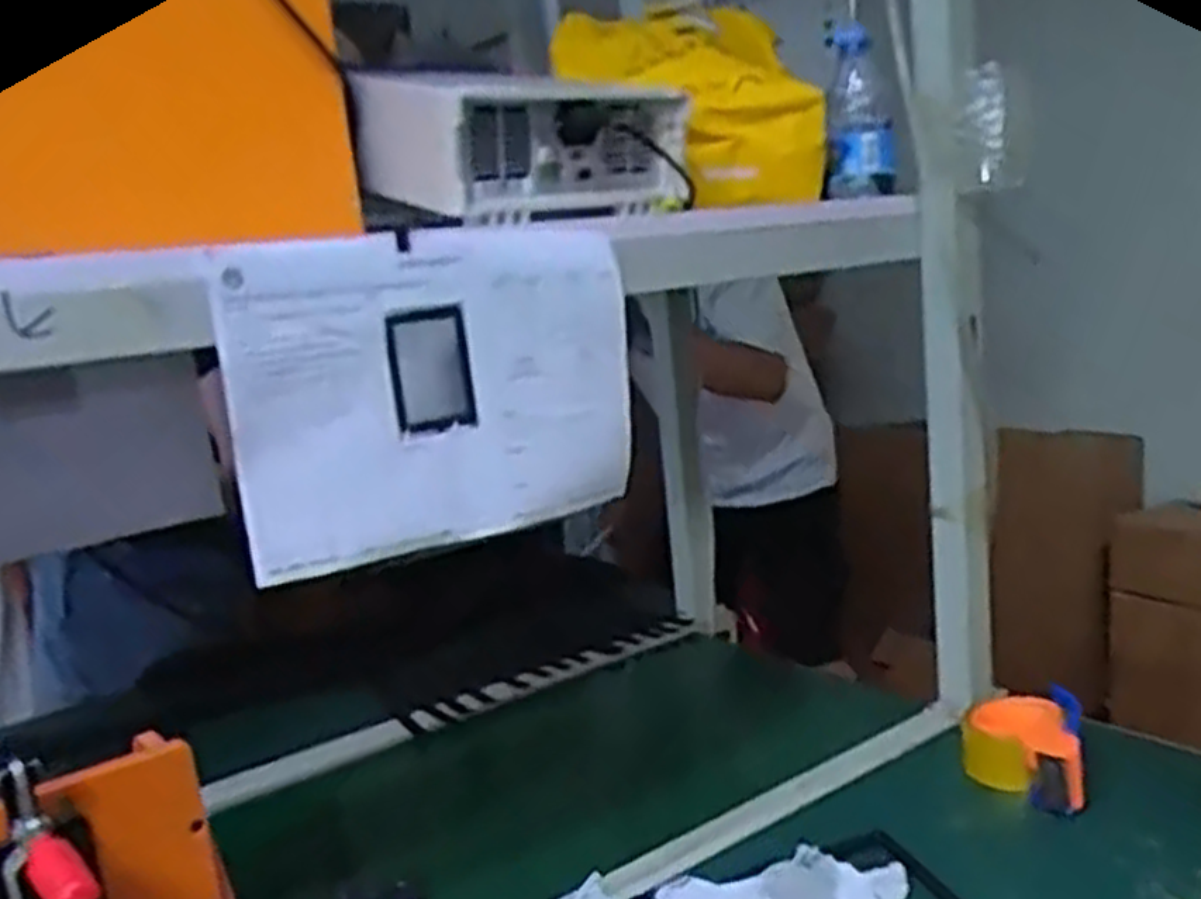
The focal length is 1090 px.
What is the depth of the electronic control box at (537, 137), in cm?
85.7
